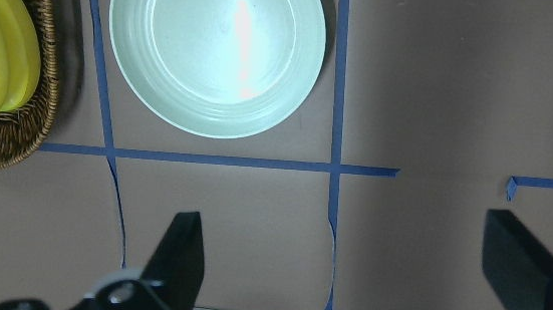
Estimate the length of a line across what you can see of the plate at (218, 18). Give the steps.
Physical size ~ 19.4 cm
Edge pixels: (110, 27), (324, 27)
Apparent size = 324 - 110 = 214 px
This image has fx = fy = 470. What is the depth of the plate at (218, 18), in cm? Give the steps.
Depth = focal length * physical size / apparent size = 470 * 19.4 / 214 = 42.6 cm
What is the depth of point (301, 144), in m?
0.464
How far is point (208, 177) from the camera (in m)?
0.487
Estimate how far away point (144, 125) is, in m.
0.478
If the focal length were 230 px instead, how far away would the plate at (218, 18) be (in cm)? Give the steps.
Depth = focal length * physical size / apparent size = 230 * 19.4 / 214 = 20.9 cm
